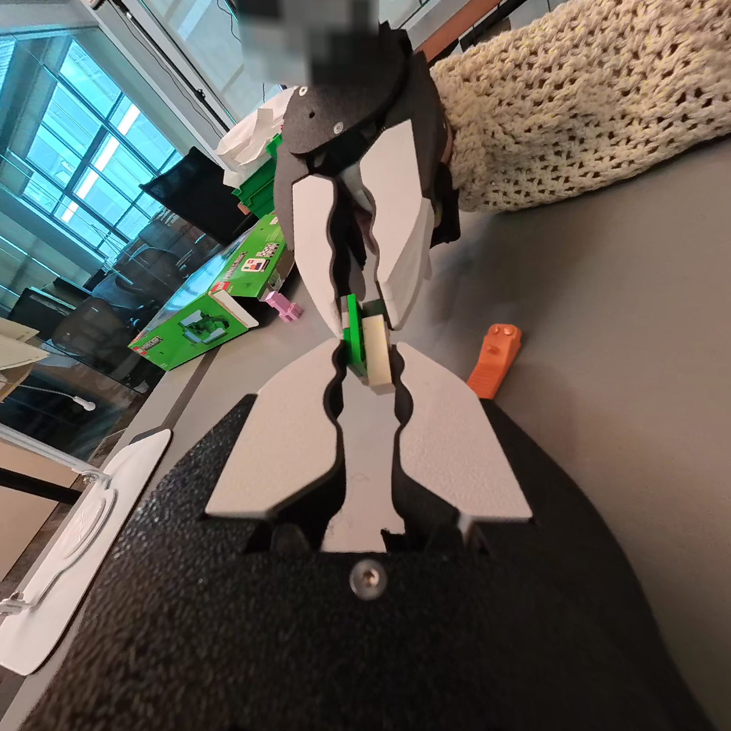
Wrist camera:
Given 0.7 meters, is the surface at (225, 243) nearer the camera than that? Answer: No.
Which has the lower depth value, the surface at (126, 218) or the surface at (526, 515)? Reply in plain English. Answer: That would be the surface at (526, 515).
depth of the surface at (580, 500)
Use meters. Reply in plain English. Answer: It's 0.07 meters away.
